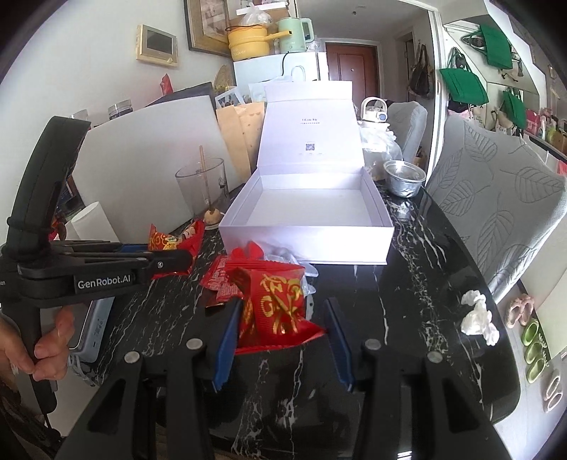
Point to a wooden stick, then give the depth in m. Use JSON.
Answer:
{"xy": [207, 188], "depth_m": 0.321}

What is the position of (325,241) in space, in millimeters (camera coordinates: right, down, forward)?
(53, -4, 260)

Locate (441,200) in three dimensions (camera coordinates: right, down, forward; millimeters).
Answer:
(422, -118, 456)

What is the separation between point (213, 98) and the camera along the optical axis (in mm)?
417

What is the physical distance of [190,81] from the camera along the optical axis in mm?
666

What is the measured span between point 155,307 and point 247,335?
0.703 feet

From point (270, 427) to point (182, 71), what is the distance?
41.41 inches

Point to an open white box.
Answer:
(304, 226)

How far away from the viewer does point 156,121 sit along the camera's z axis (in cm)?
30.2

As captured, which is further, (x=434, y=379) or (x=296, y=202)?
(x=296, y=202)

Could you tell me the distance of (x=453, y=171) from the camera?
417mm

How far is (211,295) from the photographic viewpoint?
10.16 inches

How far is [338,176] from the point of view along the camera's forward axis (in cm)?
42.0

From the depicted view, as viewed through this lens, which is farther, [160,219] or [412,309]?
[160,219]

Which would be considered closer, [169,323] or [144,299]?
[169,323]

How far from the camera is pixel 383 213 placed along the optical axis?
27.5 cm

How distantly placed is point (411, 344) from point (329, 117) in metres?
0.48

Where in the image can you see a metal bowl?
[404, 176]

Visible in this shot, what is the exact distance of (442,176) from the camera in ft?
1.50

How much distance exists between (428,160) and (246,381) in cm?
225.8
